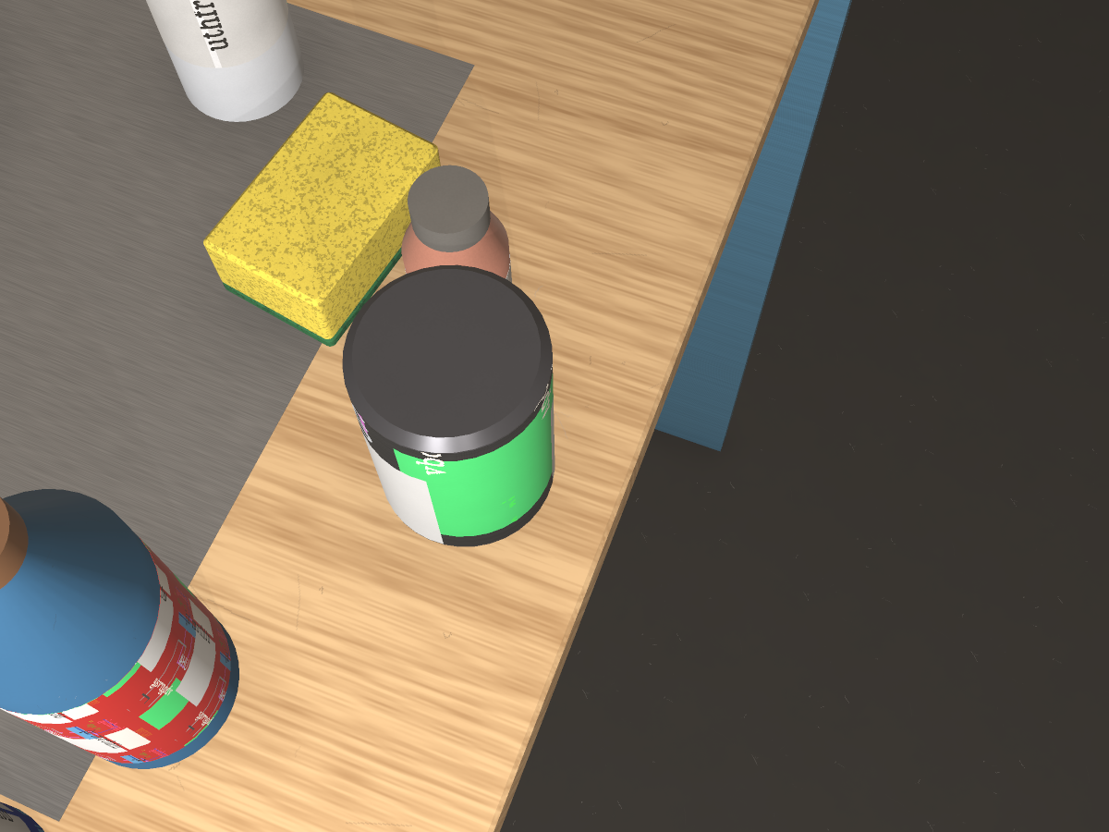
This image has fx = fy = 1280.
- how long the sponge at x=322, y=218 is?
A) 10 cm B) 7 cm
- A) 10 cm
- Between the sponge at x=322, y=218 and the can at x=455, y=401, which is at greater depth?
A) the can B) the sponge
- B) the sponge
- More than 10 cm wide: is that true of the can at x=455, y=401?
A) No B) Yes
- A) No
